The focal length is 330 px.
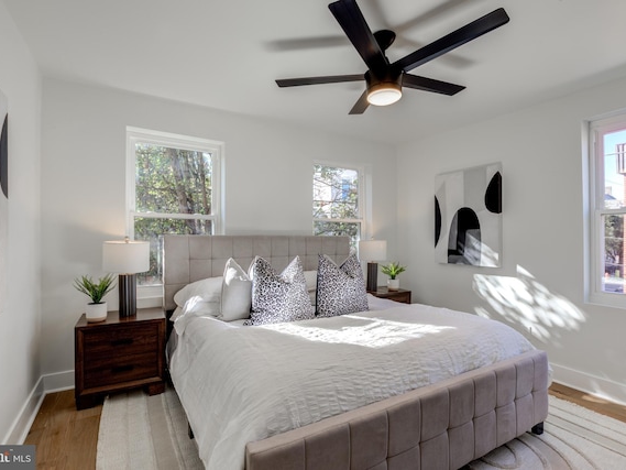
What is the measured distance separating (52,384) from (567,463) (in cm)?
367

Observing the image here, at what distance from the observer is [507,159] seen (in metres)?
3.45

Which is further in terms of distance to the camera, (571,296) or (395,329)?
(571,296)

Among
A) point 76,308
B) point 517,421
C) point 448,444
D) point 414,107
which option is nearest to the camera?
point 448,444

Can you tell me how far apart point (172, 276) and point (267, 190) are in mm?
1354

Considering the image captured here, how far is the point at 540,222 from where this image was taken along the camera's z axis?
3180mm

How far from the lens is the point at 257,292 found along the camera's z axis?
2.37 meters

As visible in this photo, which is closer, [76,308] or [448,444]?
[448,444]

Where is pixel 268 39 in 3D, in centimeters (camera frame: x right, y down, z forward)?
(-29, -128, 214)

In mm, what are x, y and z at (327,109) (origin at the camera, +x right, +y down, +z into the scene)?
(144, -1270, 3321)

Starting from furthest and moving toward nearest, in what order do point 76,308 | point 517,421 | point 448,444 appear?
point 76,308
point 517,421
point 448,444

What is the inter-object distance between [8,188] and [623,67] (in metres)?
4.28

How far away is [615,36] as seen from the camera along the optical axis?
6.94 ft

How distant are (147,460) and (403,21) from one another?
2939 mm

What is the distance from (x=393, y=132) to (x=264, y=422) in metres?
3.68

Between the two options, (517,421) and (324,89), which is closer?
(517,421)

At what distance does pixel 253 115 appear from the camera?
348 centimetres

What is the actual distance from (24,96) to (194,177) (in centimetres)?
144

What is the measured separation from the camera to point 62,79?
8.90 ft

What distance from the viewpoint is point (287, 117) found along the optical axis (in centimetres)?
354

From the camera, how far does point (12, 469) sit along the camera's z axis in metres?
1.48

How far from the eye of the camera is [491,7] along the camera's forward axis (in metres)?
1.84

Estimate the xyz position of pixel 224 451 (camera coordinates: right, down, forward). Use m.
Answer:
(-0.34, 0.84, 1.27)
